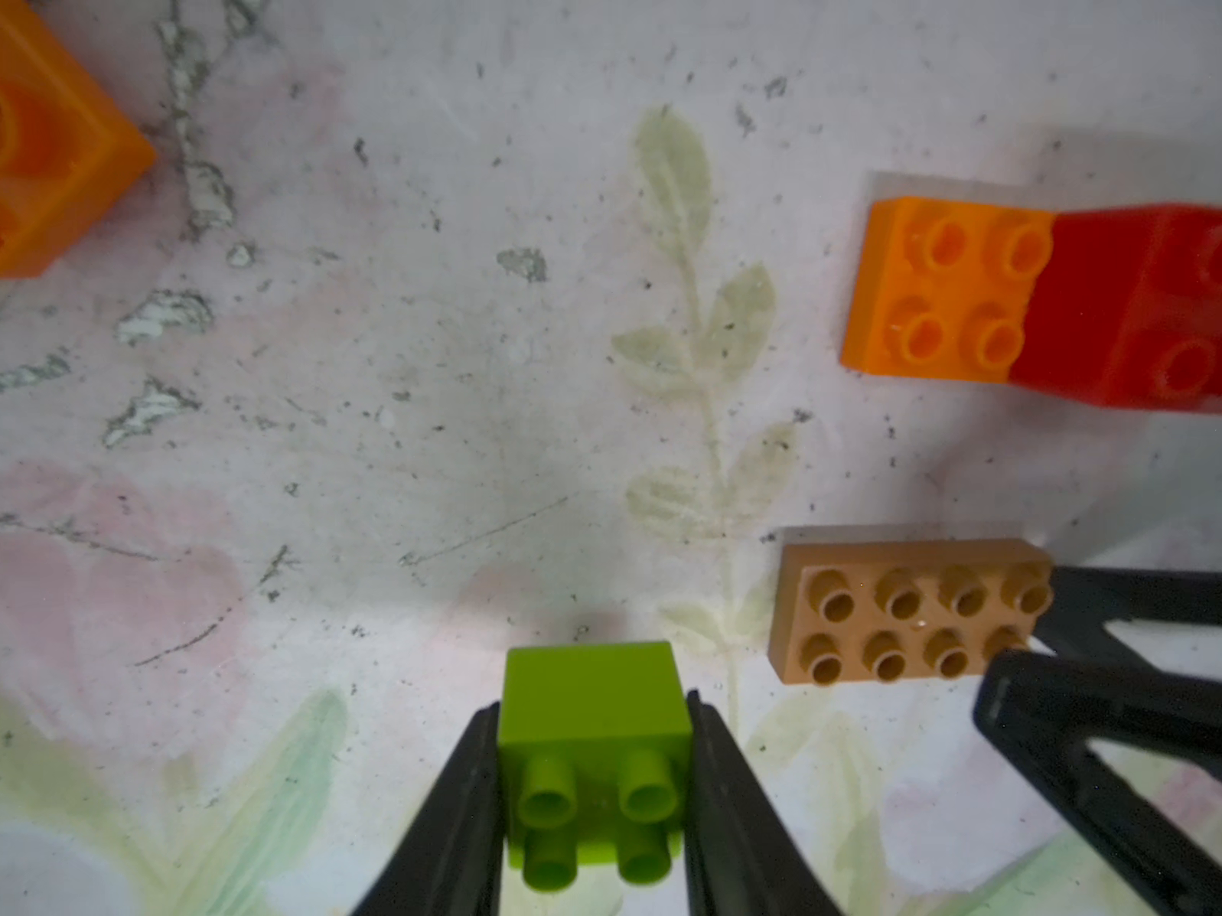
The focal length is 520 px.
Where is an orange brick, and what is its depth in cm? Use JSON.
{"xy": [952, 262], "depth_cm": 9.5}
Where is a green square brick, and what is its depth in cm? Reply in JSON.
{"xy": [595, 718], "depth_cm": 8.4}
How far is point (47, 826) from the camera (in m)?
0.13
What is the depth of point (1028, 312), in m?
0.10
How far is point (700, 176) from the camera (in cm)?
10.0
